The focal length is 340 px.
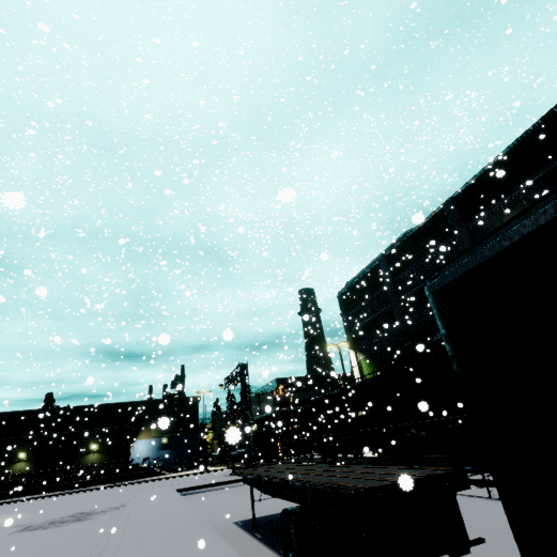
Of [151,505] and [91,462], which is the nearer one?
[151,505]

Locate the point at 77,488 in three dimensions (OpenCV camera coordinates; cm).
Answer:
(-2339, 2421, 4121)

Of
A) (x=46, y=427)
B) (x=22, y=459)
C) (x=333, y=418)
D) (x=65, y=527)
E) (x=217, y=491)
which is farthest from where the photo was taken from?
(x=46, y=427)

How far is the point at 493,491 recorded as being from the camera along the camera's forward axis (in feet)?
33.8

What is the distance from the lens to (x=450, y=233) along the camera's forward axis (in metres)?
23.1

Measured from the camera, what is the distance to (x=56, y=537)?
46.1 feet

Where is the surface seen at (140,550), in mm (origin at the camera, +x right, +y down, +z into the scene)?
(-3437, 6724, 8948)

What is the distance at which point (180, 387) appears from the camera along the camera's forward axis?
6711mm

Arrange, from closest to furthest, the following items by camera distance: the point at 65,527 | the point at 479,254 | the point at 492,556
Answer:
the point at 479,254, the point at 492,556, the point at 65,527

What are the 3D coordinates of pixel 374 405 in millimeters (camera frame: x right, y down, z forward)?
(6117, 7997, 22424)

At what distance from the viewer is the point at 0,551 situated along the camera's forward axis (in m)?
12.8

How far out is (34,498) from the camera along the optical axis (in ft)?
123

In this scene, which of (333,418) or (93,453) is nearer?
(333,418)

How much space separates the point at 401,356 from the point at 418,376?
951cm

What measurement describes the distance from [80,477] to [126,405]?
13.3 m

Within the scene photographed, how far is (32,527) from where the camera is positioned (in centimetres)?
1754

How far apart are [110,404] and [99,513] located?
4035cm

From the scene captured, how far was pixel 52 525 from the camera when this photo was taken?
1733 centimetres

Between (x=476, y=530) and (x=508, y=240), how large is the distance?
8.28 m

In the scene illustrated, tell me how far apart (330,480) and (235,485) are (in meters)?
22.7

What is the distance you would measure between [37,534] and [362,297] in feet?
88.5

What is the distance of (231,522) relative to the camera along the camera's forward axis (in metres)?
13.5

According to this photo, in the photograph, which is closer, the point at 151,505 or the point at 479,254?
the point at 479,254
